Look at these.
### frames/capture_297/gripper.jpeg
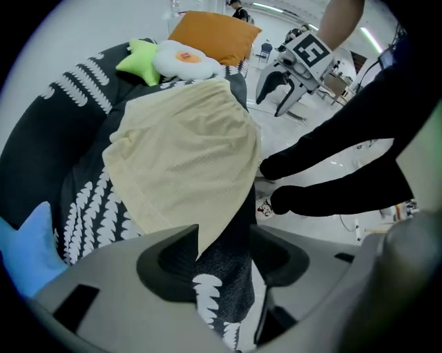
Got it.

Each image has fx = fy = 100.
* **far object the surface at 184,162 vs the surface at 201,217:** the surface at 184,162
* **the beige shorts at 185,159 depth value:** 18.9 cm
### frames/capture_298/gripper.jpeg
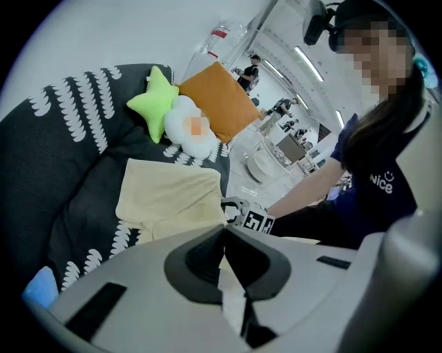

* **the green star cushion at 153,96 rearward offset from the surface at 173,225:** 4.5 cm
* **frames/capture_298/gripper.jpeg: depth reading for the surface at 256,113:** 66.2 cm
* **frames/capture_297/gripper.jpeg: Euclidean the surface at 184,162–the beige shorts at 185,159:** 0.8 cm
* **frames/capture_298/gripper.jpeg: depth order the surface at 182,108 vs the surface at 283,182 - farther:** the surface at 283,182
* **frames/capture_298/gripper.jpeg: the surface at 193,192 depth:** 38.0 cm
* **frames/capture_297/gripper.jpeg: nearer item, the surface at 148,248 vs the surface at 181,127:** the surface at 148,248
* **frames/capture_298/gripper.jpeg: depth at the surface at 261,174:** 134.3 cm
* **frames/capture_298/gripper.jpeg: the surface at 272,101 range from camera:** 381.6 cm
